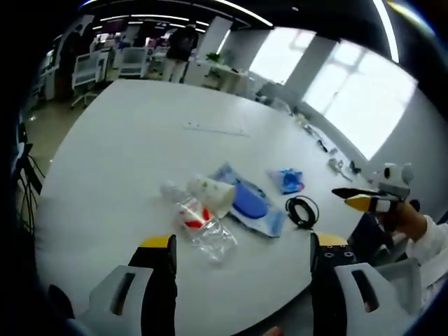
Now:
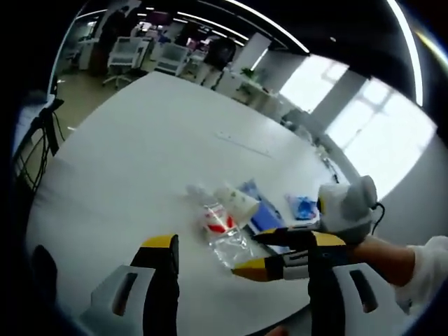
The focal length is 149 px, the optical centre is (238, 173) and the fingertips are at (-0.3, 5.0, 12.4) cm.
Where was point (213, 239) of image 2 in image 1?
[194, 235]
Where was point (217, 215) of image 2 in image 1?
[191, 210]
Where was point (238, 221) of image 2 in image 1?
[215, 211]
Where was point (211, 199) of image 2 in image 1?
[183, 194]
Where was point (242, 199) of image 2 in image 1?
[214, 188]
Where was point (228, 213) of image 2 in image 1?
[203, 205]
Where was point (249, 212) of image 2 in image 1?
[225, 199]
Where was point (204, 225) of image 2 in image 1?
[182, 222]
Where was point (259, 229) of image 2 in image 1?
[243, 214]
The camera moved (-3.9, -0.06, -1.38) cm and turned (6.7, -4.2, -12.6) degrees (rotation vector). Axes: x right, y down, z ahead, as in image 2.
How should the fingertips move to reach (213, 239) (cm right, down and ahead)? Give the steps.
In image 1: (194, 235)
Lens distortion: too large to triangulate
Depth by eye ≈ 23.0 cm
Right of the camera ≈ -4.3 cm
Down from the camera ≈ 11.2 cm
From the fingertips = (right, down, depth) - fingertips = (-4.3, 11.2, 23.0) - (-0.3, 5.0, 12.4) = (-4.0, 6.2, 10.6) cm
Between the fingers? no
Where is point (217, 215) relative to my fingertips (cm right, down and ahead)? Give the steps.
In image 1: (191, 210)
Lens distortion: too large to triangulate
Depth by eye ≈ 23.8 cm
Right of the camera ≈ -3.6 cm
Down from the camera ≈ 7.1 cm
From the fingertips = (right, down, depth) - fingertips = (-3.6, 7.1, 23.8) - (-0.3, 5.0, 12.4) = (-3.3, 2.1, 11.4) cm
Between the fingers? no
